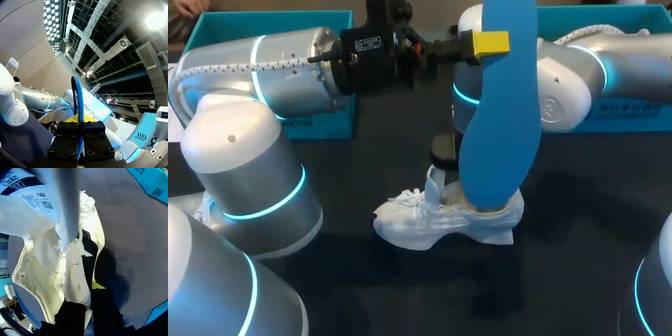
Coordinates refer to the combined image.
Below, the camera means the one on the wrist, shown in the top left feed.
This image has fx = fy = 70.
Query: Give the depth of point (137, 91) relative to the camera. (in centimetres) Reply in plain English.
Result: Relative to the camera, point (137, 91) sits at a depth of 556.9 centimetres.
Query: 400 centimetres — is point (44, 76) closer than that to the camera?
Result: Yes
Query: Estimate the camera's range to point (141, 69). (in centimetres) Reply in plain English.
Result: Point (141, 69) has a depth from the camera of 428.7 centimetres.
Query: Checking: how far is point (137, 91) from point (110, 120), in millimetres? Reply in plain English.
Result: The 3D distance between point (137, 91) and point (110, 120) comes to 5316 millimetres.
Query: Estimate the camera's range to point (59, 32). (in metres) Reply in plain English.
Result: Relative to the camera, point (59, 32) sits at a depth of 6.951 metres.
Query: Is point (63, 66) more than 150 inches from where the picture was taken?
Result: No
